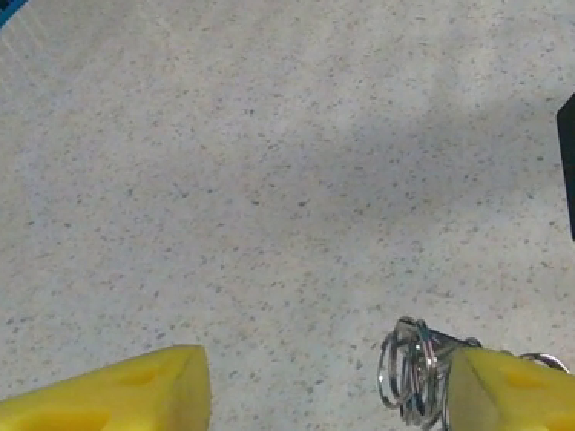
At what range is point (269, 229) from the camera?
1.201ft

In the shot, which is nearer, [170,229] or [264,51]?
[170,229]

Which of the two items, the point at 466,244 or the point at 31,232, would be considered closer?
the point at 466,244

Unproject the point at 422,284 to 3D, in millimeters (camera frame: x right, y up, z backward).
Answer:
(71, -36, -314)

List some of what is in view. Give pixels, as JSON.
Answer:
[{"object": "split rings", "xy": [413, 371]}]

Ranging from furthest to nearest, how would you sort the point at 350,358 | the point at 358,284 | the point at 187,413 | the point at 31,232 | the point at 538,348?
the point at 31,232 → the point at 358,284 → the point at 350,358 → the point at 538,348 → the point at 187,413

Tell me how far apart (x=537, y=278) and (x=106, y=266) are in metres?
0.254

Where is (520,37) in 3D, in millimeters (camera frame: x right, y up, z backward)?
(166, 126, -407)

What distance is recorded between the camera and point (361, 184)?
1.204ft

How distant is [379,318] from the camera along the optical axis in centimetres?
31.0

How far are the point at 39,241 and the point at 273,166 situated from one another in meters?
0.167

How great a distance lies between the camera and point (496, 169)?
344mm

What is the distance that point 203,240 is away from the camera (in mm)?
376

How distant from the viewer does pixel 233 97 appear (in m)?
0.453

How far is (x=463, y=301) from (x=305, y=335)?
0.271 feet

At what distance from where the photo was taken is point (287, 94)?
0.439 metres

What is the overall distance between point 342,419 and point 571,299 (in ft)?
0.406

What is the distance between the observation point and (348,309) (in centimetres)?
31.9
